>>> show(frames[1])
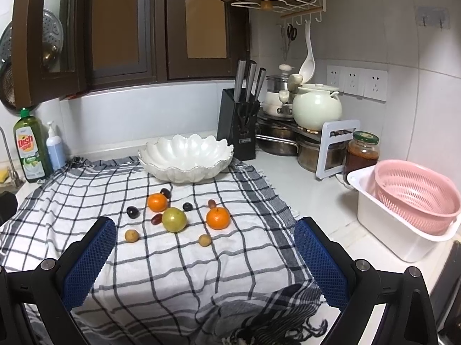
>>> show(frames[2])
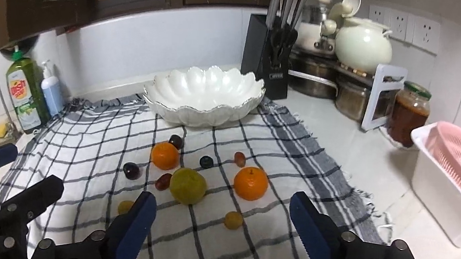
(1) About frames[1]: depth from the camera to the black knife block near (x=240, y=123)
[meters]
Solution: Approximately 0.684 m.
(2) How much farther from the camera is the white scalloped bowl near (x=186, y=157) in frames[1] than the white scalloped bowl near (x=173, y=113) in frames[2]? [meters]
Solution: 0.364 m.
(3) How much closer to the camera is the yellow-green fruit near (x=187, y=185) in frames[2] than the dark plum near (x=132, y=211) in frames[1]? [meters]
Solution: 0.195 m.
